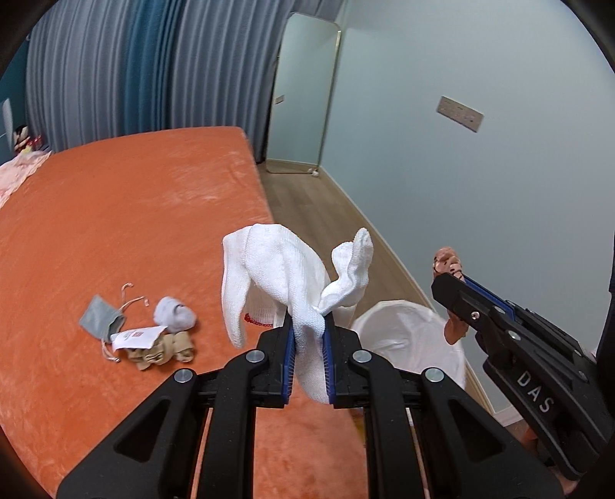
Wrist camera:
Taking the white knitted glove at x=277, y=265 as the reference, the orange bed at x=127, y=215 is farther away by 16 in.
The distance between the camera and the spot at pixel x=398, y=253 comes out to 51 in.
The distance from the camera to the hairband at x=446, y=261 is 5 in.
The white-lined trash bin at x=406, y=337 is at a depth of 19 in.
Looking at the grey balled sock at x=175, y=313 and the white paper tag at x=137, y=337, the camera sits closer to the white paper tag.
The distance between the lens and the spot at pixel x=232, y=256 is 5 in.
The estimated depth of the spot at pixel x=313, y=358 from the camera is 4 in.
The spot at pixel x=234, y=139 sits 42 in from the camera.
